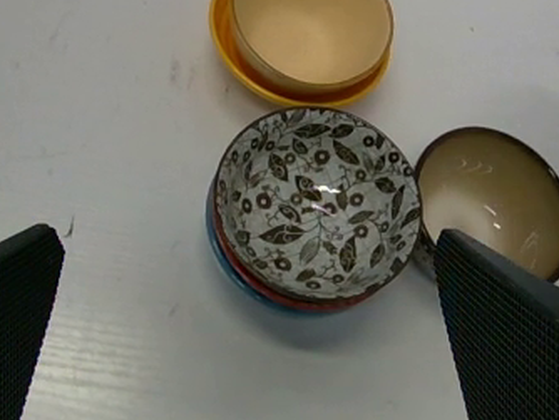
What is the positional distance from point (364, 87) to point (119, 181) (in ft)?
0.555

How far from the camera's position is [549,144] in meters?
0.510

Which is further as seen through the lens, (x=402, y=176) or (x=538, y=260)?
(x=538, y=260)

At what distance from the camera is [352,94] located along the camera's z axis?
0.427 metres

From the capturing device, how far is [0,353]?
11.9 centimetres

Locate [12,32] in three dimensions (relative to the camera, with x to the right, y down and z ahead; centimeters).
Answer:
(-18.1, -12.0, 43.2)

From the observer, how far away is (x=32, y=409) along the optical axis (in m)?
0.355

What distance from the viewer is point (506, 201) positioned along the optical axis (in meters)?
0.445

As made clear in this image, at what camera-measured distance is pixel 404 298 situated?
0.432m

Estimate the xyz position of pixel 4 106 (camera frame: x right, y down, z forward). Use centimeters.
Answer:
(-17.6, -6.7, 41.2)

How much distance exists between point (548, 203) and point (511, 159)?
3.6 centimetres

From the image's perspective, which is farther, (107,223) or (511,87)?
(511,87)

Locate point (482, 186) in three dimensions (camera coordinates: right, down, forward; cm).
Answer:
(13.9, -1.7, 45.0)

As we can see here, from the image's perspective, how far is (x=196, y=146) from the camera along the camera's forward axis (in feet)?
1.427

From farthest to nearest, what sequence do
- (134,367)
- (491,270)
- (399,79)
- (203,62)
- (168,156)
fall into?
(399,79)
(203,62)
(168,156)
(134,367)
(491,270)

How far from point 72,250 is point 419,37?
312mm

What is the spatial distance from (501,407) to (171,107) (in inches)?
14.28

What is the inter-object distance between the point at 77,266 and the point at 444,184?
0.244 meters

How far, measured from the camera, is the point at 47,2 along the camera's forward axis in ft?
1.469

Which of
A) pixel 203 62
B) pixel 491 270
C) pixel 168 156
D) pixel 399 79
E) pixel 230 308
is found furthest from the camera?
pixel 399 79

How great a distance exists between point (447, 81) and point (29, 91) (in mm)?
309

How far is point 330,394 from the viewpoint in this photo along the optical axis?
397 mm
